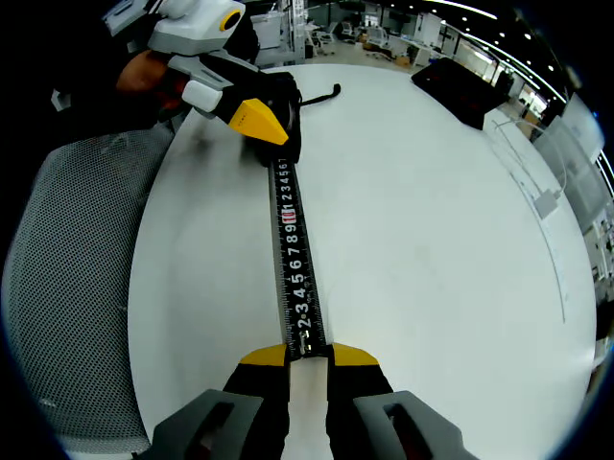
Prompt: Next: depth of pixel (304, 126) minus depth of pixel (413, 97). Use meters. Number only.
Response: -0.057

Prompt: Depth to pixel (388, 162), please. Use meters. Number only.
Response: 0.195

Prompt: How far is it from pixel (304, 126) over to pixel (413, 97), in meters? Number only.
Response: 0.257

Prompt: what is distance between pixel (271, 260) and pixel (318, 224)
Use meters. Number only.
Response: 0.047

